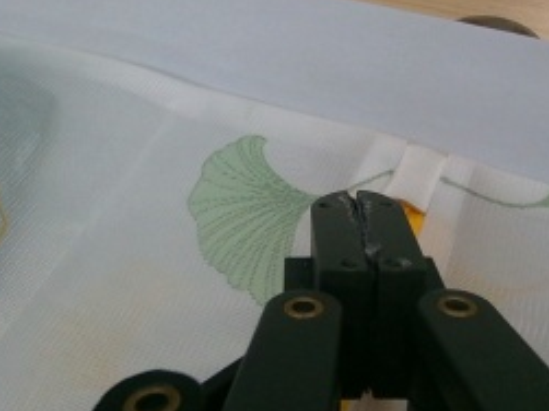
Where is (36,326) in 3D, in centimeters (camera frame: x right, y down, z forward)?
(-6.6, 3.4, 13.9)

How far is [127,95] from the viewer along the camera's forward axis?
177 mm

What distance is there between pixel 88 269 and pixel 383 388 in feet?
0.33

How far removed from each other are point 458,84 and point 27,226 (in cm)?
14.3

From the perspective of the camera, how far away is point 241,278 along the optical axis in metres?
0.14

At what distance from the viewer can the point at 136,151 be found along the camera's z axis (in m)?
0.17

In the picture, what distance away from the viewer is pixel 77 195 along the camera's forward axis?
0.526 ft

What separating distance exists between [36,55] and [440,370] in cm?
19.1

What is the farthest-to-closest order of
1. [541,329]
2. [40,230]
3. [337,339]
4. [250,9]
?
[250,9], [40,230], [541,329], [337,339]

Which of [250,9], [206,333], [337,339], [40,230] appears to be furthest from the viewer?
[250,9]

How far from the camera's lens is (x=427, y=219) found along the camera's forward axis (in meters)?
0.12

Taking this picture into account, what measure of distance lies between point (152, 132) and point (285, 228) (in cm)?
6.2

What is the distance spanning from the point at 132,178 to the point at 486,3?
14.0cm

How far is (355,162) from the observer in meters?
0.14

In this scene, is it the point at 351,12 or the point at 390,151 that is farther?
the point at 351,12

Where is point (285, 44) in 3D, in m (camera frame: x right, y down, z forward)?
(0.004, -0.058, 0.174)

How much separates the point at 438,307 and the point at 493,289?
0.05 metres

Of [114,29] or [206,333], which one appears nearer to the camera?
[206,333]

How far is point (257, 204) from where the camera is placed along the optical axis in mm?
146

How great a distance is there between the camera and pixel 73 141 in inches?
6.70

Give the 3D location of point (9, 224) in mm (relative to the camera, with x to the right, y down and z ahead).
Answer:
(-81, 6, 156)

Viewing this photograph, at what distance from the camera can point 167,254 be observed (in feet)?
0.47

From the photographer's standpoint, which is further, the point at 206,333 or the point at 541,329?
the point at 206,333
